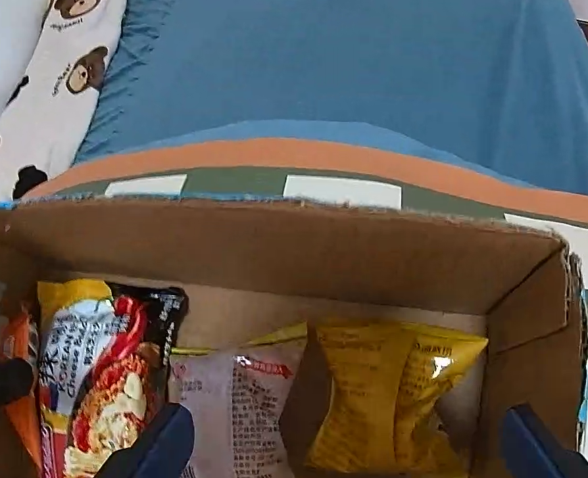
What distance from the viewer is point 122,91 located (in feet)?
3.017

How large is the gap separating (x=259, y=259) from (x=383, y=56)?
2.274 feet

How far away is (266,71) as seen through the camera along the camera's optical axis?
80.7 centimetres

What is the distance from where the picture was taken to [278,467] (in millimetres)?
163

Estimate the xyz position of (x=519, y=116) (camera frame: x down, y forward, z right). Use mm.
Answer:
(-221, 590, 369)

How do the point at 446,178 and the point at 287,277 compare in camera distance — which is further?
the point at 446,178

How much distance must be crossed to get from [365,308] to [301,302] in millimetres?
36

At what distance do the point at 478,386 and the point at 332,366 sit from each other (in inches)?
3.11

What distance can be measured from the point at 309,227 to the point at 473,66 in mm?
691

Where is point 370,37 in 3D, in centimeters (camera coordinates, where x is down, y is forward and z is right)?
(-42.5, 76.5, 14.5)

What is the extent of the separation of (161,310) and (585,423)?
0.212m

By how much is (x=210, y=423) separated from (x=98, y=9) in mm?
1256

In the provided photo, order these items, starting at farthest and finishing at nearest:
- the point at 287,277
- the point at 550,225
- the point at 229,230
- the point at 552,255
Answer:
the point at 550,225
the point at 287,277
the point at 229,230
the point at 552,255

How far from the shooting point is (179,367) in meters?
0.200

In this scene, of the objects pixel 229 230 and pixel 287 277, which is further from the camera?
pixel 287 277

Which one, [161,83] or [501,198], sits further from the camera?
[161,83]

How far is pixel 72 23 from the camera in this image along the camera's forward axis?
3.128 feet

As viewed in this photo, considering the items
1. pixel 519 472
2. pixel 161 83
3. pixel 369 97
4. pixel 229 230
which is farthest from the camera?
pixel 161 83

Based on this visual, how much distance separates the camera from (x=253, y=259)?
182 millimetres

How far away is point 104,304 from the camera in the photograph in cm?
22.2

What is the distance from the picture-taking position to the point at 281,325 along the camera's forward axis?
224 millimetres

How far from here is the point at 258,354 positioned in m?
0.193

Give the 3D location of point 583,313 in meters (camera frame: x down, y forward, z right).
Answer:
(0.020, 0.098, 0.086)
